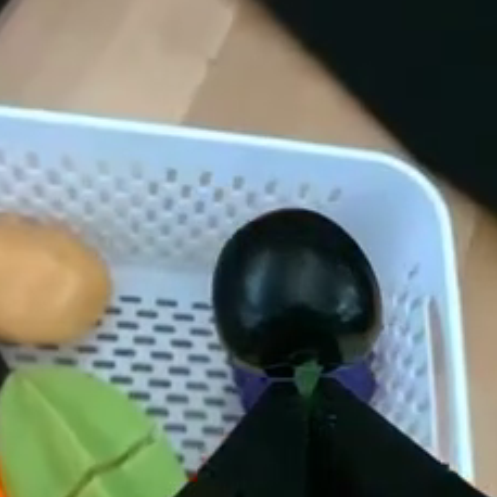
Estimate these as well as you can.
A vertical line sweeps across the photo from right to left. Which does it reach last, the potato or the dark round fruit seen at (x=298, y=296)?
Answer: the potato
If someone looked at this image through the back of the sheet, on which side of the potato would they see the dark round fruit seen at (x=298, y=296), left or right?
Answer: left
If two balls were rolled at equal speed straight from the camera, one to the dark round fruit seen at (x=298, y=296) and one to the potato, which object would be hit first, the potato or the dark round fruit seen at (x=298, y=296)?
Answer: the dark round fruit
